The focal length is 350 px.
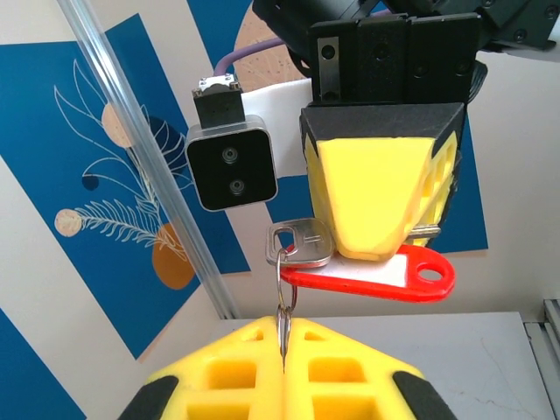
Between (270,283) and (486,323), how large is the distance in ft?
1.559

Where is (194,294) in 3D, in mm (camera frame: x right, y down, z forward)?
(-221, 219, 885)

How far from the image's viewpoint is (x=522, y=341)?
0.584 m

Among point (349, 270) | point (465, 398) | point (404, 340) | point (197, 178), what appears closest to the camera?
point (349, 270)

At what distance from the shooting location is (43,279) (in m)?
0.571

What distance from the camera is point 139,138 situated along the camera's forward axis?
0.768 meters

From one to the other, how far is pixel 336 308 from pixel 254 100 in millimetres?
733

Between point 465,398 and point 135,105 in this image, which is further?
point 135,105

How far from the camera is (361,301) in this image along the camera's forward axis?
795mm

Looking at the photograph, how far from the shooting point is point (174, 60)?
68.5 cm

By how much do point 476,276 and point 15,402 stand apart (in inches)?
32.11

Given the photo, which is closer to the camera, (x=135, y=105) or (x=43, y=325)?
(x=43, y=325)

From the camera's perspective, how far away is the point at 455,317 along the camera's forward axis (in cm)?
68.1

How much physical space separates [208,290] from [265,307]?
0.160 meters

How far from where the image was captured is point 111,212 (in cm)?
70.7

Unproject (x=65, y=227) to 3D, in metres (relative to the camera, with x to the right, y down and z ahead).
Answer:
(-0.390, 0.032, 0.617)

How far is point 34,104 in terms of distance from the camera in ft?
1.963

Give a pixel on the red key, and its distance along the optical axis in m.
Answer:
(376, 278), 0.092 m

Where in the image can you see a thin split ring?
[282, 289]
